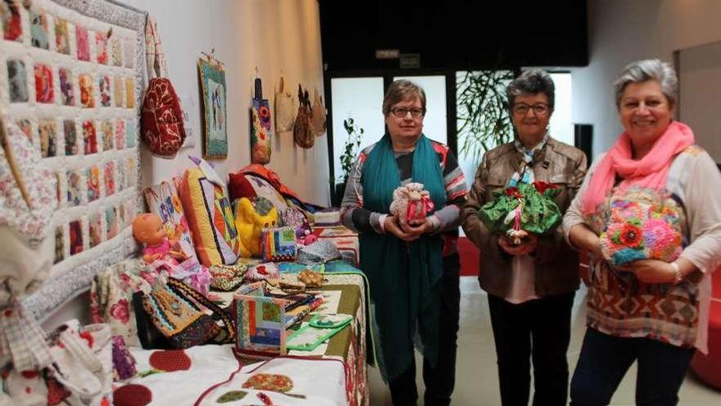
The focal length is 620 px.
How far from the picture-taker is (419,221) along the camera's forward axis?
2340mm

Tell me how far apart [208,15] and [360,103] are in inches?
211

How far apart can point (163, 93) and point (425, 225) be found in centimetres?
104

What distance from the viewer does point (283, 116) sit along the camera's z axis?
471cm

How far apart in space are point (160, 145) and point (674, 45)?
205 inches

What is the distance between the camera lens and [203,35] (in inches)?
114

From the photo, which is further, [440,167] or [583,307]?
[583,307]

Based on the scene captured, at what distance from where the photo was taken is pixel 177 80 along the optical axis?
249cm

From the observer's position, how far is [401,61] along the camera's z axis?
26.5ft

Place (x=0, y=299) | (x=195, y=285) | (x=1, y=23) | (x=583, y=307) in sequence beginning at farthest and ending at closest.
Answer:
(x=583, y=307) > (x=195, y=285) > (x=1, y=23) > (x=0, y=299)

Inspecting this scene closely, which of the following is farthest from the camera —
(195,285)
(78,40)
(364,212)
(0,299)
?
(364,212)

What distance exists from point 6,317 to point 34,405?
153mm

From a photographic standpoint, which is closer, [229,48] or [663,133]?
[663,133]

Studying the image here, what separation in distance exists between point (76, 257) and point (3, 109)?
0.56 meters

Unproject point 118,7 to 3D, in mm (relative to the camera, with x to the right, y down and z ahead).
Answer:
(-723, -582, 1865)

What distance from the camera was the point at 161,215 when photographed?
84.9 inches

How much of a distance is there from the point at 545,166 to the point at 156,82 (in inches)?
53.0

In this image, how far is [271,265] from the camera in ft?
8.31

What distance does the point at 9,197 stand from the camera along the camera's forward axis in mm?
940

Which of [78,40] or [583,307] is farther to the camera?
[583,307]

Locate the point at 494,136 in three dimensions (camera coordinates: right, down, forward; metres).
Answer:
(1.67, -0.82, 7.77)

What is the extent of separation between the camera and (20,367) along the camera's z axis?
1012 millimetres

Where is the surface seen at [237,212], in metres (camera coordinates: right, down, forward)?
(-0.58, 0.05, 2.94)
